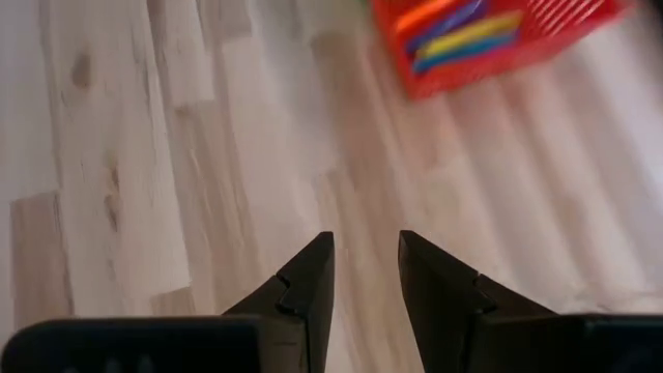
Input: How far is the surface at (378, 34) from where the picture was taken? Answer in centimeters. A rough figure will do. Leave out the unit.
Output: 28
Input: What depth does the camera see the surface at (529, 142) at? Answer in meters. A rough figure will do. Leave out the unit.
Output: 0.26
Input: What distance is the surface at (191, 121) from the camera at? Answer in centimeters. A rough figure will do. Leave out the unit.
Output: 28
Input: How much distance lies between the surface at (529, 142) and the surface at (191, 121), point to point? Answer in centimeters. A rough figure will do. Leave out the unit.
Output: 27
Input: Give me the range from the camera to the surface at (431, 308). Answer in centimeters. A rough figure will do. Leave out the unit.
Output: 8
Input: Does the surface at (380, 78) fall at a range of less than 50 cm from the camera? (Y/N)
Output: Y.
